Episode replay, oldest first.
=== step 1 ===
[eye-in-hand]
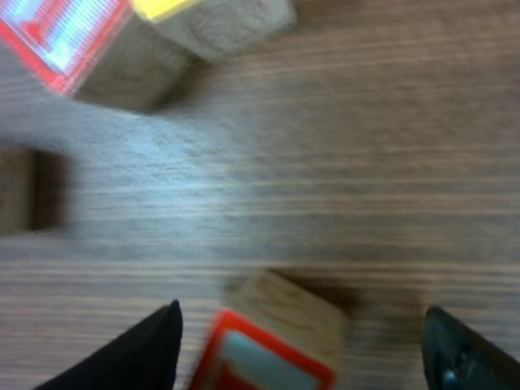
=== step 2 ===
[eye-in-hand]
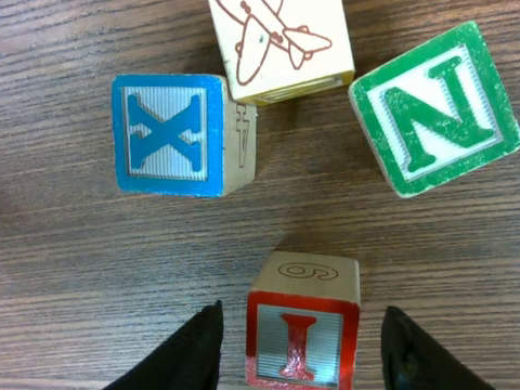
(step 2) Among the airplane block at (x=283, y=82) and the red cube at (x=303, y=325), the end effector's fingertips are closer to the red cube.
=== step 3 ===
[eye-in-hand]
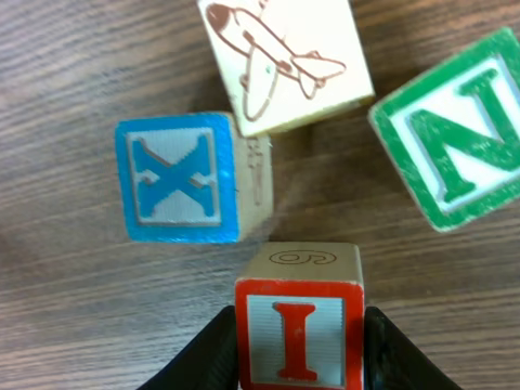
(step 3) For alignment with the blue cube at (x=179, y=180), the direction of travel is left.
